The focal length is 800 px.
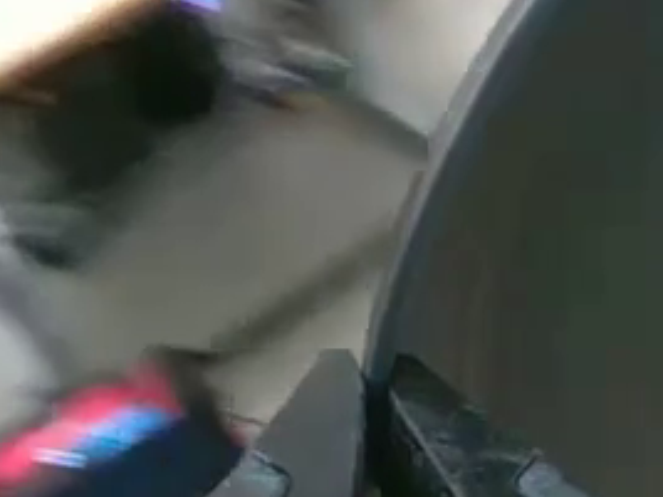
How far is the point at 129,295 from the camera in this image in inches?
82.93

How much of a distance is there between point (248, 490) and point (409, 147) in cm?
217.3

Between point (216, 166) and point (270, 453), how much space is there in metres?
2.380

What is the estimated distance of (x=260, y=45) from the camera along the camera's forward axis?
2772 millimetres

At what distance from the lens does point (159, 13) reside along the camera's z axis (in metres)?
2.371

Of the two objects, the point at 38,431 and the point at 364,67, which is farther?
the point at 364,67

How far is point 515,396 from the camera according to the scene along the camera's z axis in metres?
0.136

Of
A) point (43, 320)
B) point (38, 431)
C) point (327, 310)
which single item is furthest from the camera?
point (43, 320)

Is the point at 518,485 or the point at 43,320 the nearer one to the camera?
the point at 518,485

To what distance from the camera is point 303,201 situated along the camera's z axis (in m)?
2.182

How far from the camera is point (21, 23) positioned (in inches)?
62.33

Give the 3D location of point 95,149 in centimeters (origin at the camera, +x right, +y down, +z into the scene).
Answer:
(-67.1, -28.0, 224.6)

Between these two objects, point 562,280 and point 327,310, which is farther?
point 327,310

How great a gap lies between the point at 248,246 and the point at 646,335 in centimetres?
198.6

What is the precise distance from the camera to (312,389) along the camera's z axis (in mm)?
92

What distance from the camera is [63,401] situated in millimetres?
1341

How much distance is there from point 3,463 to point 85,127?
116.0 cm

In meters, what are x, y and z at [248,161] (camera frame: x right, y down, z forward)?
(-0.249, -0.257, 2.379)

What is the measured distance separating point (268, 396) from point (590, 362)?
1635 millimetres

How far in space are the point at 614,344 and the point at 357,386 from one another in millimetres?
67

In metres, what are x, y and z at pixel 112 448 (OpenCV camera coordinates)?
(-0.346, 0.316, 1.248)

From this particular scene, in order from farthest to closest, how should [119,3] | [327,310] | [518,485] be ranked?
[327,310] > [119,3] > [518,485]

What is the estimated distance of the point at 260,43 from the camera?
2.787 meters
